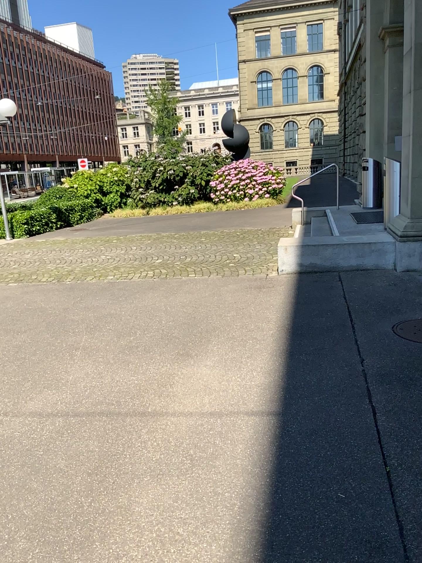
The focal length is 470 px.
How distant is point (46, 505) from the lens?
2.23 m

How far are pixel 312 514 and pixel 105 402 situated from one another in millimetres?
1652

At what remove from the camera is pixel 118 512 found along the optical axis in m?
2.16

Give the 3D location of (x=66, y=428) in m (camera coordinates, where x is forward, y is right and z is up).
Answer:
(2.92, -0.90, -0.96)

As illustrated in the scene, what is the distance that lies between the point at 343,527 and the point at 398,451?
65cm

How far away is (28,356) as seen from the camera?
409cm

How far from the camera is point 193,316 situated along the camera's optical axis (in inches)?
194

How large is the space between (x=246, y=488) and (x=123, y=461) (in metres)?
0.70

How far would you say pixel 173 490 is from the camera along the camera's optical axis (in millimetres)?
2293

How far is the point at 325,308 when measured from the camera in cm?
478

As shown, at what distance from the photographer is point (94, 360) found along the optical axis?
3924 millimetres

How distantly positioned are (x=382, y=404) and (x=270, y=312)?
2001 mm

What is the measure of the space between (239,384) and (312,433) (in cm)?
79

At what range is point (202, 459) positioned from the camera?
2.52 metres

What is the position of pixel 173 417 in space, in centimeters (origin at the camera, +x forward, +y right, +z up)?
(298, -23, -91)

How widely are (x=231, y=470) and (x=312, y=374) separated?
3.97 ft

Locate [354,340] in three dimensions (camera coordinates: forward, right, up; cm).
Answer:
(392, 120, -55)

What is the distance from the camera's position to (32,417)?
3.08 m
